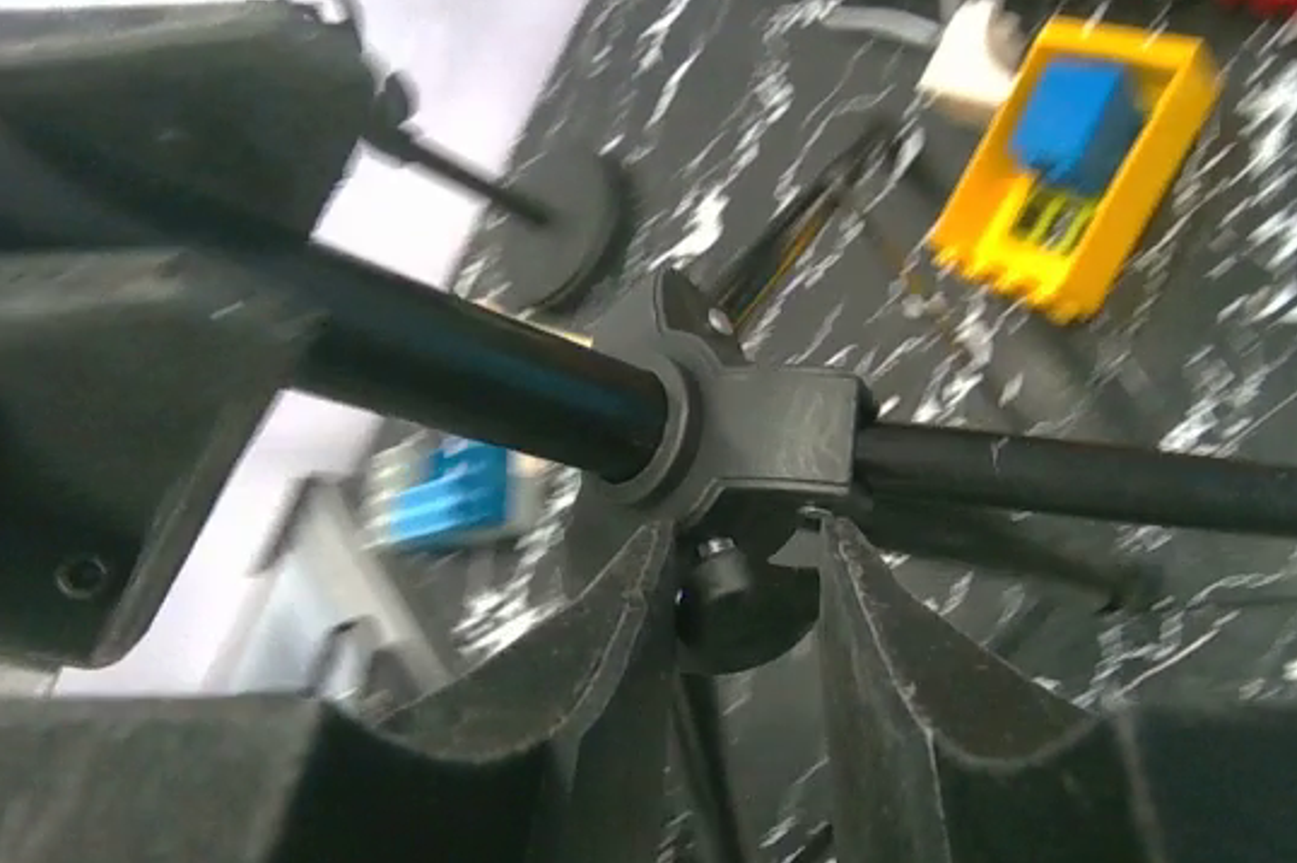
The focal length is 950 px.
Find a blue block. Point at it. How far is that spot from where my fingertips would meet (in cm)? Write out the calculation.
Where the fingertips would meet: at (748, 545), depth ~ 14.9 cm
Blue block: at (1081, 121), depth ~ 35.0 cm
Forward = object depth - fingertip depth = 35.0 - 14.9 = 20.1 cm
Right of the fingertips ~ 12.2 cm
Down from the fingertips ~ -13.0 cm
Total distance = sqrt(forward**2 + right**2 + down**2) = sqrt(20.1**2 + 12.2**2 + (-13.0)**2) = 26.9 cm
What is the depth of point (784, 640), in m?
0.15
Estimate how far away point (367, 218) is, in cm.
70.1
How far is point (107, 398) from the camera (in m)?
0.09
